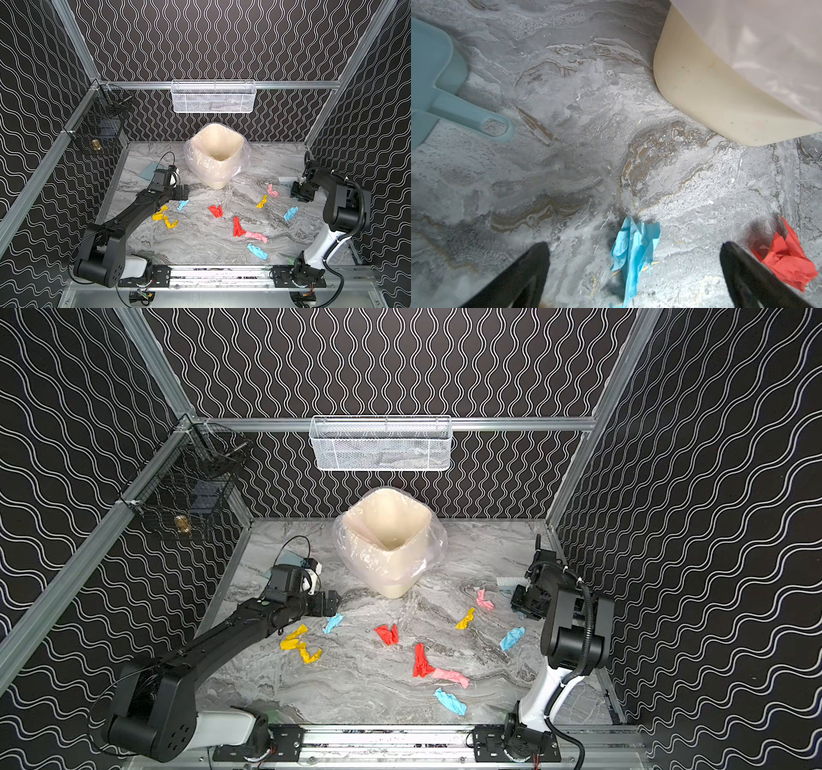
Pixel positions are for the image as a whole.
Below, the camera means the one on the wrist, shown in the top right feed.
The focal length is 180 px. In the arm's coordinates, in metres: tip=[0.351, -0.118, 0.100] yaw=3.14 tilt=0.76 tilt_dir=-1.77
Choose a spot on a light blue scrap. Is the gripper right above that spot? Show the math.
Light blue scrap: at (633, 259)
Going straight down, the gripper lands at: (619, 234)
Offset right in the picture ≈ 0.012 m
Offset up in the picture ≈ -0.019 m
Picture right, in the arm's axes = (cos(yaw), sin(yaw)) = (cos(3.14), sin(3.14)) = (-1.000, 0.002)
Picture up, in the arm's axes = (-sin(yaw), cos(yaw)) = (-0.002, -1.000)
Move = offset right × picture right + offset up × picture up = 0.012 × (-1.000, 0.002) + (-0.019) × (-0.002, -1.000) = (-0.012, 0.019) m
Target = tip + move = (0.351, -0.118) + (-0.012, 0.019) = (0.339, -0.099) m
Length of the move = √((-0.012)² + 0.019²) = 0.022 m
Lined up (within 0.02 m)? 0.022 ≥ 0.02, so no
